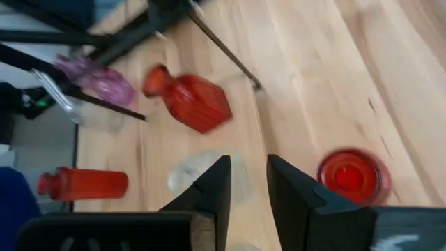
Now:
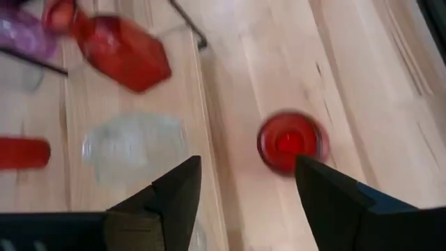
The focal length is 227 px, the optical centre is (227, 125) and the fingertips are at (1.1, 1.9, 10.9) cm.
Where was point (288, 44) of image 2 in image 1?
[339, 84]
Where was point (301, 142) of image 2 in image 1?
[360, 177]
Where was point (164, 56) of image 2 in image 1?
[225, 101]
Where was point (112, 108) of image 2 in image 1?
[182, 147]
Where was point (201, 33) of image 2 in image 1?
[255, 79]
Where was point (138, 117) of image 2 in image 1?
[204, 154]
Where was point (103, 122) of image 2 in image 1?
[174, 159]
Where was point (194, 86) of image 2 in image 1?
[253, 126]
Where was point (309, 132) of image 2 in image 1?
[367, 168]
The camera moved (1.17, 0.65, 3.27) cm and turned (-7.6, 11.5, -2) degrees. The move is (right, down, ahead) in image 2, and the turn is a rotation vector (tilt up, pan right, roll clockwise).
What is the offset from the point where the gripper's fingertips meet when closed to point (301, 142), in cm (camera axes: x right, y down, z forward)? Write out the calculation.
Same point in image 1: (360, 177)
Lens distortion: small
Corrected for the turn = (360, 177) rotated by (7.6, -11.5, 2) degrees = (301, 146)
Shift in y = 146 - 142 = 4 px, too small to triangulate
Estimated depth ≈ 15.4 cm
Right of the camera = (x - centre x) * depth / focal length = (301 - 227) * 15.4 / 227 = 5.0 cm
Down from the camera = (y - centre y) * depth / focal length = (142 - 125) * 15.4 / 227 = 1.2 cm
Offset = (right, down, depth) - fingertips = (5.0, 1.2, 15.4) - (1.1, 1.9, 10.9) = (3.9, -0.7, 4.5) cm
Is that point where the fingertips would close? no
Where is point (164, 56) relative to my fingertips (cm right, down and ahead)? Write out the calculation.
Same point in image 1: (225, 101)
Lens distortion: small
Corrected for the turn = (225, 101) rotated by (7.6, -11.5, 2) degrees = (180, 68)
Shift in x = 180 - 164 = 16 px
Pixels from centre = 180 - 227 = -47 px
Depth = (focal length * move right - pixels from centre * move ahead) / shift = (227 * 1.17 - (-47) * 3.27) / 16 = (265.59 - (-153.69)) / 16 = 419.28 / 16 = 26.2 cm
Right of the camera = (x - centre x) * depth / focal length = (164 - 227) * 26.2 / 227 = -7.3 cm
Down from the camera = (y - centre y) * depth / focal length = (56 - 125) * 26.2 / 227 = -8.0 cm
Offset = (right, down, depth) - fingertips = (-7.3, -8.0, 26.2) - (1.1, 1.9, 10.9) = (-8.4, -9.9, 15.3) cm
Is that point where the fingertips would close? no
